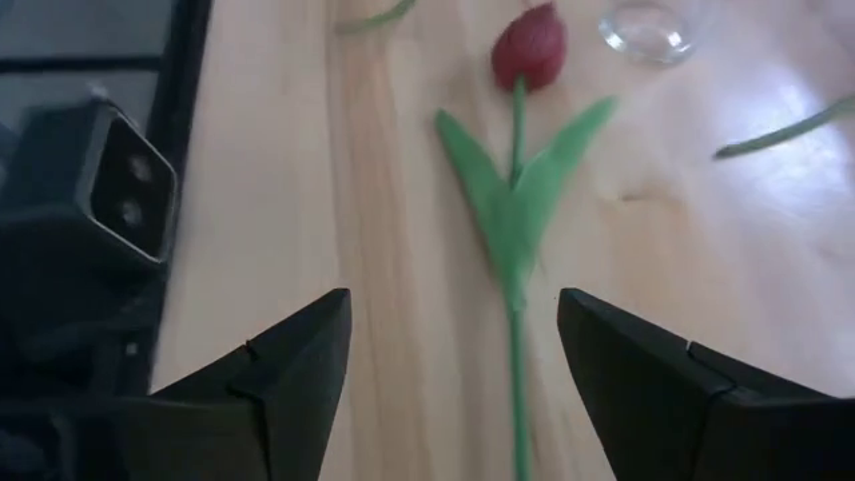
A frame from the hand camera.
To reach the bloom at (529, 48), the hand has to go right.
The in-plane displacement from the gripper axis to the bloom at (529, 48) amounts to 3.8 centimetres right and 6.6 centimetres up.
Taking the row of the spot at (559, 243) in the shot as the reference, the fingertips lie below it.
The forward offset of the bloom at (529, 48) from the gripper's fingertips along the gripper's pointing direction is 12.6 centimetres.
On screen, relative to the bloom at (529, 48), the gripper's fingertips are lower.
